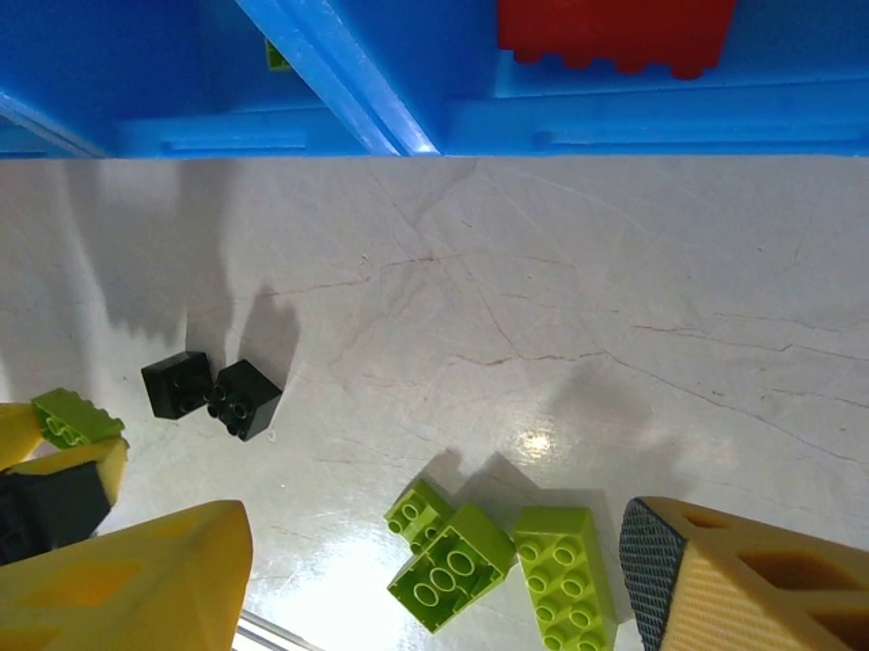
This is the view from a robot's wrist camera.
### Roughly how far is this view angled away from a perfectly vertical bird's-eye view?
About 33 deg.

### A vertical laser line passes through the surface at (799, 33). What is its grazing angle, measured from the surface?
About 87 deg.

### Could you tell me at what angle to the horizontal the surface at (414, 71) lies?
About 83 deg.

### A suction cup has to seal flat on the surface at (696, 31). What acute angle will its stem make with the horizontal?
About 61 deg.

